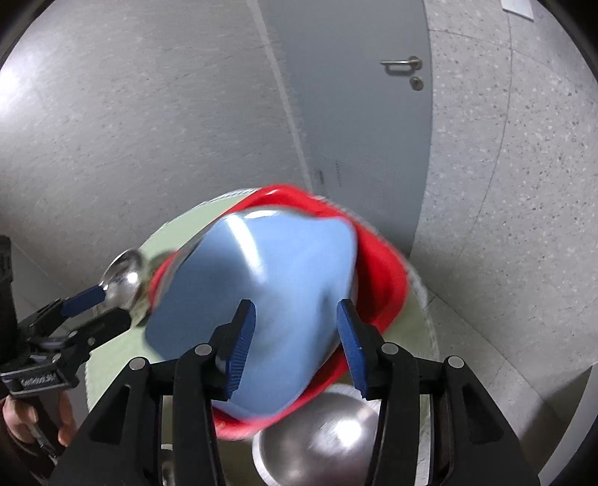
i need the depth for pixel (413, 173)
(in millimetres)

I'd estimate 692 mm.

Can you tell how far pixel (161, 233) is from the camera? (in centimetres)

The depth is 36.0 cm.

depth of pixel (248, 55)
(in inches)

The depth is 30.6 in.

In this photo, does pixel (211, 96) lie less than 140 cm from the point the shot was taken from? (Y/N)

Y.

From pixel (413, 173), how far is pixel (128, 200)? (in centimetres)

approx 118.1 cm

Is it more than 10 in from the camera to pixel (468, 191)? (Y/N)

Y.

